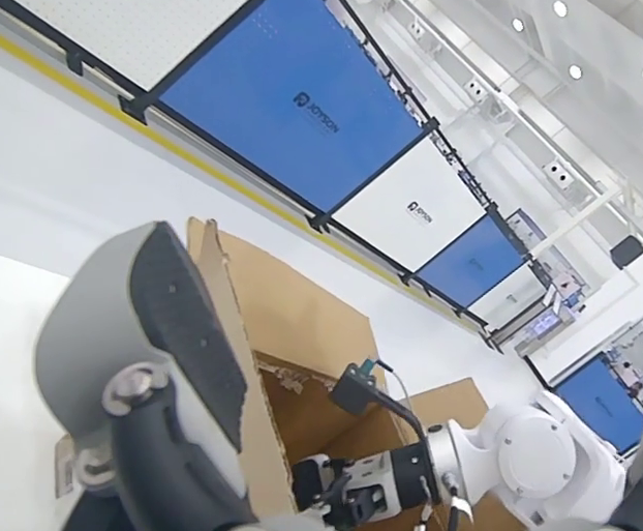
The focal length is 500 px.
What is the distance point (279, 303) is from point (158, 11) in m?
2.170

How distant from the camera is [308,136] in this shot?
118.61 inches

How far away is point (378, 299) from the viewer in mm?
3747

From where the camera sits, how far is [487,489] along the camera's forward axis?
0.441 metres

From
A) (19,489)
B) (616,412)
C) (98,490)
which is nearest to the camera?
(98,490)

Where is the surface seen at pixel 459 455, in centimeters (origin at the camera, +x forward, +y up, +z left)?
(45.0, -17.7, -12.6)

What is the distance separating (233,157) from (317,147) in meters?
0.506

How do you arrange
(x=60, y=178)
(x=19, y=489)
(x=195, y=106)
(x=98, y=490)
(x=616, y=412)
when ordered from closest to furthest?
(x=98, y=490) → (x=19, y=489) → (x=60, y=178) → (x=195, y=106) → (x=616, y=412)

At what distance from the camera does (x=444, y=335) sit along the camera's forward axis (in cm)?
449.4

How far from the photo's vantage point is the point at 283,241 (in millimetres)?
3037

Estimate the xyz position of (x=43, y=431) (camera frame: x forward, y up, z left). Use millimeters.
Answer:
(469, -138, 229)

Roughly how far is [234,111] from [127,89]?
20.17 inches

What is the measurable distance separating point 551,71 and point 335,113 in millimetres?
5292

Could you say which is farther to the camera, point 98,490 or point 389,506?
point 389,506

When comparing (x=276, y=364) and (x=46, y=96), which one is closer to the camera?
(x=276, y=364)

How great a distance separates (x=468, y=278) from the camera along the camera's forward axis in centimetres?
492.2

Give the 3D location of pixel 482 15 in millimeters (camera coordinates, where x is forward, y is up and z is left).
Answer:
(6829, 3746, -2337)

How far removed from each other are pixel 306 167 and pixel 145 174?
1124 millimetres

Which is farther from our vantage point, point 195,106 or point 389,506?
point 195,106

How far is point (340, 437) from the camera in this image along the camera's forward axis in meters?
0.640

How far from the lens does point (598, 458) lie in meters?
0.424

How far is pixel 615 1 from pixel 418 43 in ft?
8.803

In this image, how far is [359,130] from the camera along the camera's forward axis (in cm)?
308.8
